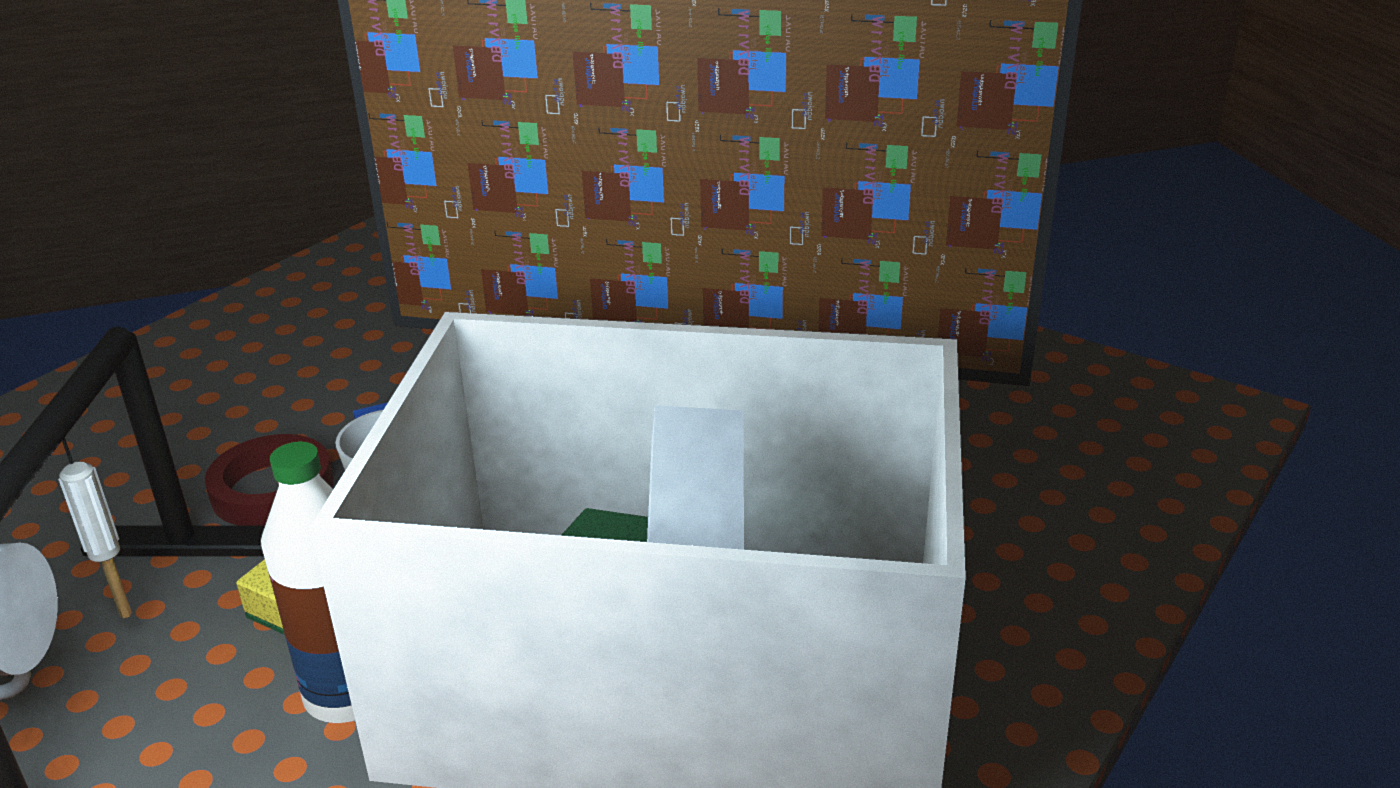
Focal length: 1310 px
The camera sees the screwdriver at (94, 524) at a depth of 93.3 cm.
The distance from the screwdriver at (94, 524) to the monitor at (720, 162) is 52.7 cm.
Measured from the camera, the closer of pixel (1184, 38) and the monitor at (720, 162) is the monitor at (720, 162).
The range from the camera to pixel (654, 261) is 105.9 cm.
